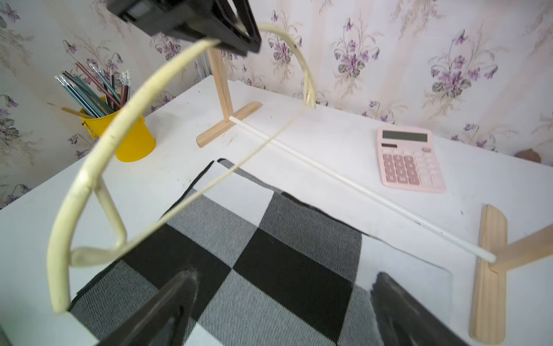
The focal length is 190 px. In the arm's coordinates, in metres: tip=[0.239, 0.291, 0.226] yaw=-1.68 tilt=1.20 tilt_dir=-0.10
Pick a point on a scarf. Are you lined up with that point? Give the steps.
Scarf: at (270, 255)
Spot straight below the gripper: (284, 331)
Offset right in the image ≈ -0.022 m
Offset up in the image ≈ 0.092 m
Image right, in the arm's axes = (cos(yaw), sin(yaw)) = (cos(-1.68), sin(-1.68)) = (-0.109, -0.994)
Image up, in the arm's axes = (-sin(yaw), cos(yaw)) = (0.994, -0.109)
Move = offset right × image right + offset up × image up = -0.022 × (-0.109, -0.994) + 0.092 × (0.994, -0.109) = (0.094, 0.012) m
New position = tip + move = (0.239, 0.291) + (0.094, 0.012) = (0.333, 0.303) m
Distance to move = √(0.094² + 0.012²) = 0.095 m
Lined up (within 0.02 m)? 0.095 ≥ 0.02, so no
